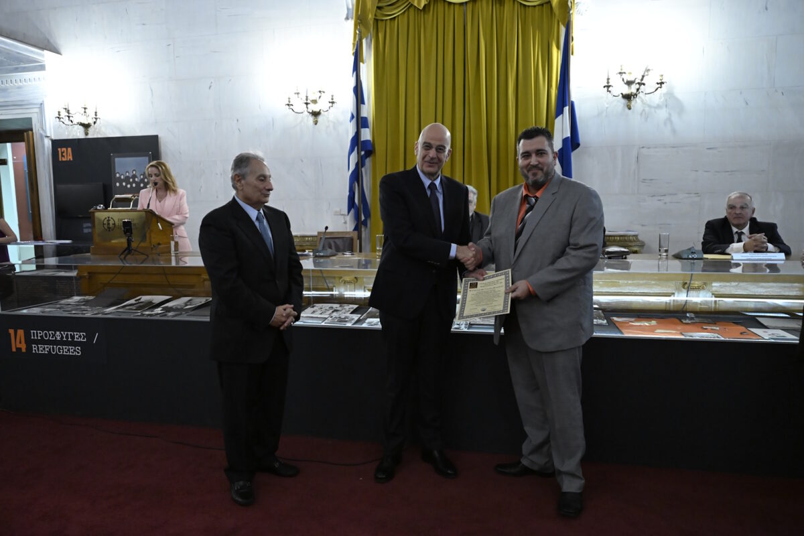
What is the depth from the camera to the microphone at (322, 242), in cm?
409.0
